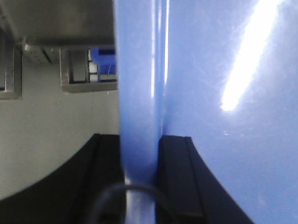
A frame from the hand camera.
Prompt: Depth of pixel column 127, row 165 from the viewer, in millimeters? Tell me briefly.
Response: Around 99 mm.

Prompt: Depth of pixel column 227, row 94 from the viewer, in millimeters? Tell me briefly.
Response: Around 157 mm.

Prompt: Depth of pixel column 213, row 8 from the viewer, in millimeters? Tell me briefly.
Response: Around 145 mm.

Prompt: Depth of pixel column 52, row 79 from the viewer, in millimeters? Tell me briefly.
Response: Around 1030 mm.

